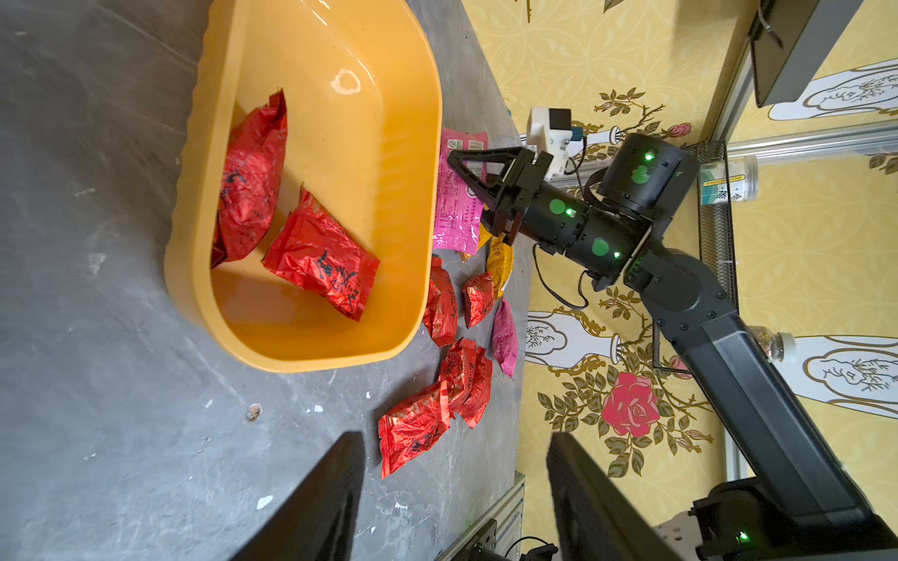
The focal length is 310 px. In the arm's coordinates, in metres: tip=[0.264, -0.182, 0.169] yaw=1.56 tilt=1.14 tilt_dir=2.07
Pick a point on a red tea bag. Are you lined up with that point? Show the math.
Red tea bag: pixel (313, 255)
Going straight down, the gripper lands at: (188, 370)
Gap right in the picture ≈ 0.049 m
Gap up in the picture ≈ 0.061 m
Picture right, in the arm's axes = (cos(yaw), sin(yaw)) = (cos(1.56), sin(1.56)) = (0.011, 1.000)
Picture up, in the arm's axes = (-sin(yaw), cos(yaw)) = (-1.000, 0.011)
Move = gap right * picture right + gap up * picture up = 0.049 * (0.011, 1.000) + 0.061 * (-1.000, 0.011) = (-0.060, 0.050) m
Target = tip + move = (0.264, -0.182) + (-0.060, 0.050) = (0.204, -0.132) m
Distance to move = sqrt((-0.060)^2 + 0.050^2) = 0.078 m
Lined up (within 0.02 m)? 0.078 >= 0.02, so no
